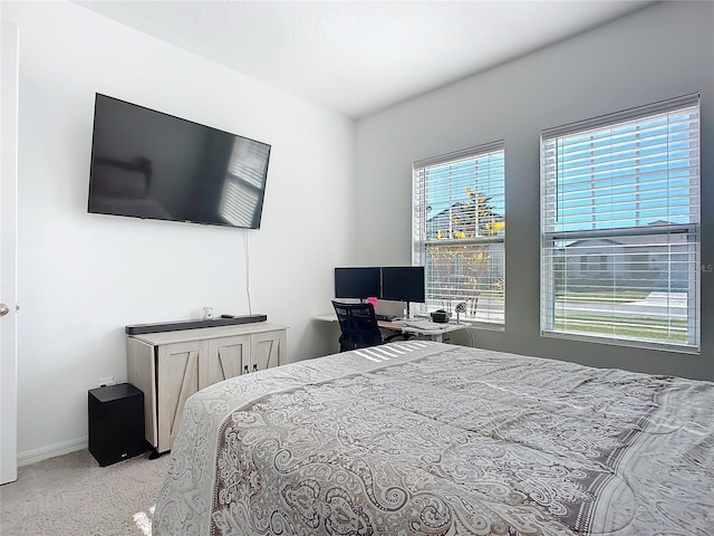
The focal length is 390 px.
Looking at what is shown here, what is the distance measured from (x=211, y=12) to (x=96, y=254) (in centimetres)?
184

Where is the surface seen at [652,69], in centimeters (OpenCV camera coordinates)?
(199, -133, 260)

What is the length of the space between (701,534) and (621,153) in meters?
2.81

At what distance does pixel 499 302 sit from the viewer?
11.1ft

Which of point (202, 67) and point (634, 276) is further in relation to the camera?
point (202, 67)

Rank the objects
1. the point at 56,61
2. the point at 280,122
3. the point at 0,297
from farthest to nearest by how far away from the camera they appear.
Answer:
the point at 280,122 > the point at 56,61 > the point at 0,297

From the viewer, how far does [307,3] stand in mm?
2572

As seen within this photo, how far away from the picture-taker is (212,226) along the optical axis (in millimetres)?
3271

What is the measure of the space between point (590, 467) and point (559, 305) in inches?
96.3

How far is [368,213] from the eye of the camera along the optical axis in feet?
14.5

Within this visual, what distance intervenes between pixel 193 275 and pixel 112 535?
1849 mm

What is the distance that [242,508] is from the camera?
102cm

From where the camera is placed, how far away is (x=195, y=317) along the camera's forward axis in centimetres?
314

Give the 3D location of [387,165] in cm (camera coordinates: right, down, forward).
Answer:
(34, -112, 423)

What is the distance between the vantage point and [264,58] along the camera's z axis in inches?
128

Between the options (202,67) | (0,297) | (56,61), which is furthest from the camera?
(202,67)

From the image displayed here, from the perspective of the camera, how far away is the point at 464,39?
9.74 feet

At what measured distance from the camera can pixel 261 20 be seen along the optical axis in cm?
275

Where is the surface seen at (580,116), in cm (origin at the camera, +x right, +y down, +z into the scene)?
(167, -113, 288)

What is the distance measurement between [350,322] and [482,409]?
2.20 metres

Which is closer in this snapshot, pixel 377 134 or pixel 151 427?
pixel 151 427

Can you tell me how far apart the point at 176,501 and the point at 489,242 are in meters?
2.99

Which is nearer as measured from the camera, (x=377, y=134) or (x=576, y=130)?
(x=576, y=130)
